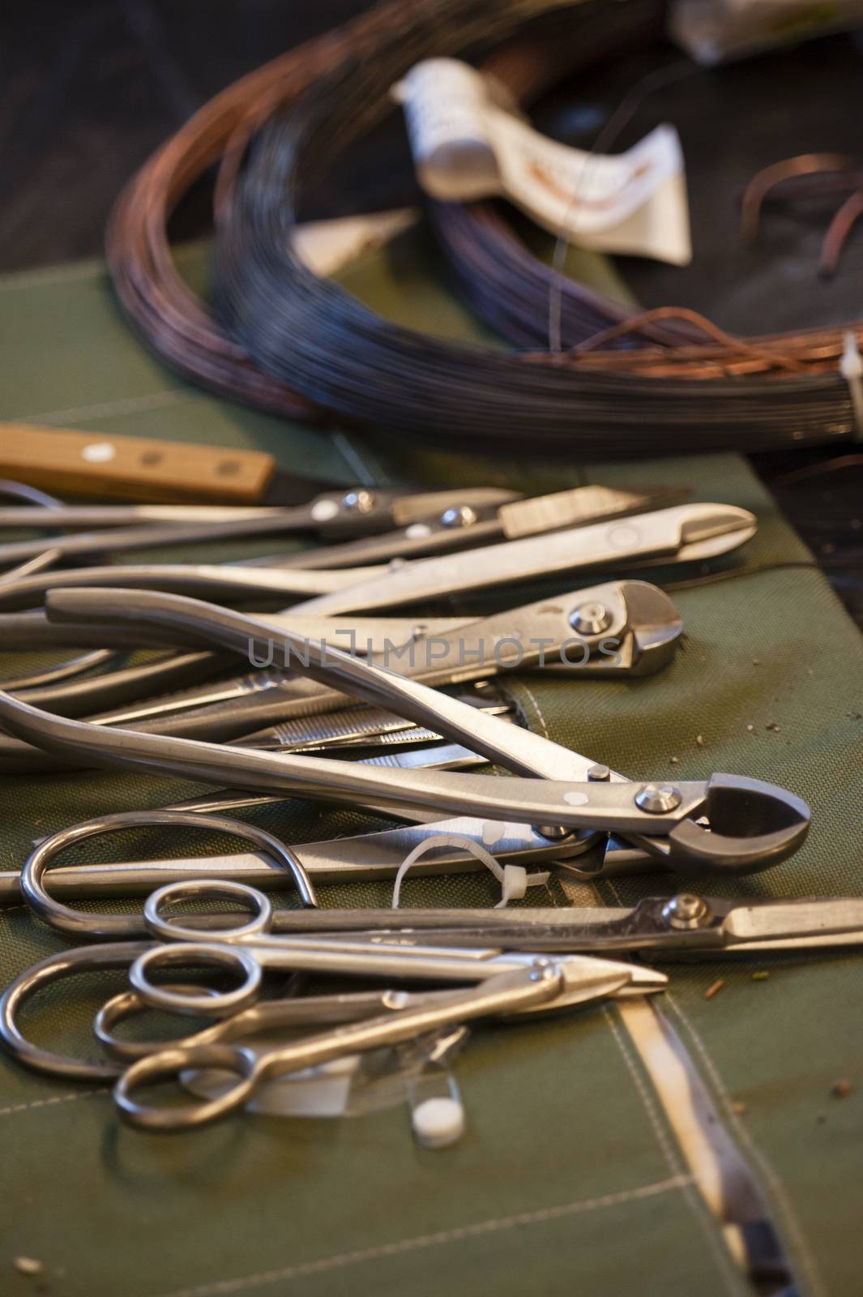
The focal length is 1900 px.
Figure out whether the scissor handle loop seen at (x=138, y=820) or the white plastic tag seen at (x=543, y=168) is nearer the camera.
the scissor handle loop
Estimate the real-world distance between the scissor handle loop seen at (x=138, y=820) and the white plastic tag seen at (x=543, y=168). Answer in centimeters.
29.6 centimeters
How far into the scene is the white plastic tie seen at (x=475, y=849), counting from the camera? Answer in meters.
0.411 meters
